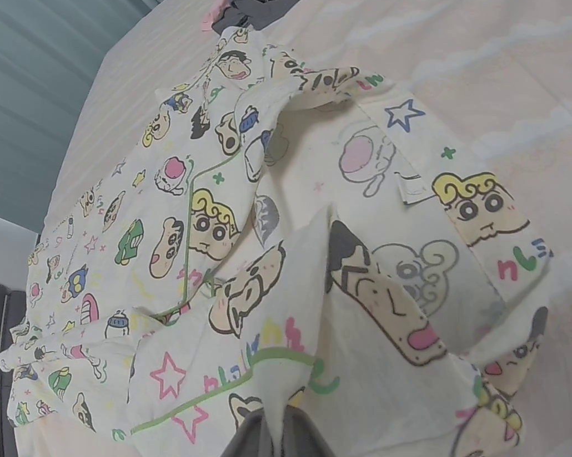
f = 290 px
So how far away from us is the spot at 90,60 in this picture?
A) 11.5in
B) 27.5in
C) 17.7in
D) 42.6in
D

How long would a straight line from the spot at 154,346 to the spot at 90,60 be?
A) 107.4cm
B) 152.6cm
B

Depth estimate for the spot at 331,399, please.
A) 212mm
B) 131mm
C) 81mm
C

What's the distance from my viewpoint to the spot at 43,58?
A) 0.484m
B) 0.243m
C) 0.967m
C

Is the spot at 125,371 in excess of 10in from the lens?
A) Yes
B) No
B

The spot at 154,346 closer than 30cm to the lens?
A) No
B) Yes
B

